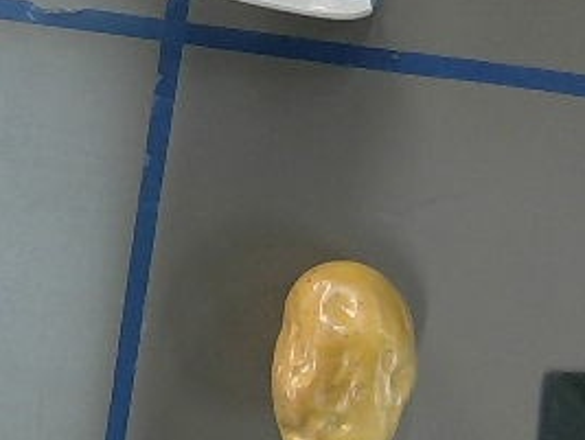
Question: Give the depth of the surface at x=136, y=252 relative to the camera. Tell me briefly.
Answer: Around 0.469 m.

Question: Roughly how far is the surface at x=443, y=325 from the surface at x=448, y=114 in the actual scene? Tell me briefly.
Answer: Looks like 0.100 m.

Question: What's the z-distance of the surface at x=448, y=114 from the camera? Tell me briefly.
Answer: Maybe 0.474 m.

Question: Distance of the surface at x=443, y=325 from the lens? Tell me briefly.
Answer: Maybe 0.499 m.

